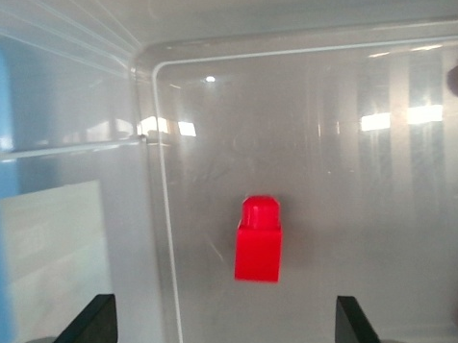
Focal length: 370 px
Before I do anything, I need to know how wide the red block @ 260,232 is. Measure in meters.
0.030 m

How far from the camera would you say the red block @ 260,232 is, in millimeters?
252 mm

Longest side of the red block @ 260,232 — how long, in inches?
2.3 in

